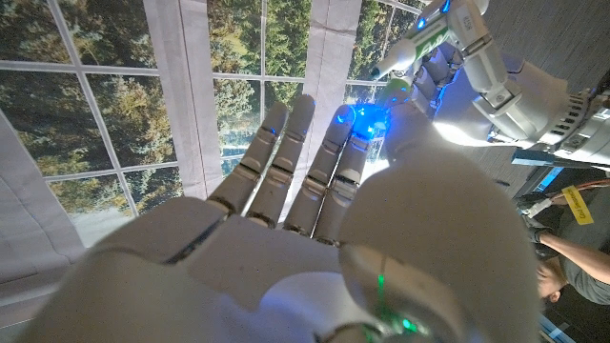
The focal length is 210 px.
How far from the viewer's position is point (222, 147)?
1.886 feet

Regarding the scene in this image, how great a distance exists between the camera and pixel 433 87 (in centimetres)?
23.4

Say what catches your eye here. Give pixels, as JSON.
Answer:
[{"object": "green marker cap", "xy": [397, 84]}]

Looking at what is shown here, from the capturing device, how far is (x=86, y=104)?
0.400 m

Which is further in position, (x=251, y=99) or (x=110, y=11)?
(x=251, y=99)

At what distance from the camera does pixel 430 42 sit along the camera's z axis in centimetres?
15.8

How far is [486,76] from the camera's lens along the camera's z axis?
0.156 meters

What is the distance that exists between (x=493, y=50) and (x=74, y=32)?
0.567m

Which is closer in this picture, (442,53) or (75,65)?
(442,53)

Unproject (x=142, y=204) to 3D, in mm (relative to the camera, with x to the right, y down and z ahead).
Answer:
(-432, 61, 552)

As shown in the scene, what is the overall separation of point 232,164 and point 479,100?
572 mm

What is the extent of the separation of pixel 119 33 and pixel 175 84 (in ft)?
0.346

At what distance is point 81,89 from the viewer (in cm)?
38.6

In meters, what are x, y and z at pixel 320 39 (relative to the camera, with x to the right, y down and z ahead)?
(0.030, -0.337, 0.555)

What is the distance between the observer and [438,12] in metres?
0.159

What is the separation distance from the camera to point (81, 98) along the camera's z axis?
39.3 centimetres

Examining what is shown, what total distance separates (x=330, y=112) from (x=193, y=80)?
395 mm

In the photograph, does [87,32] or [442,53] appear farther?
[87,32]
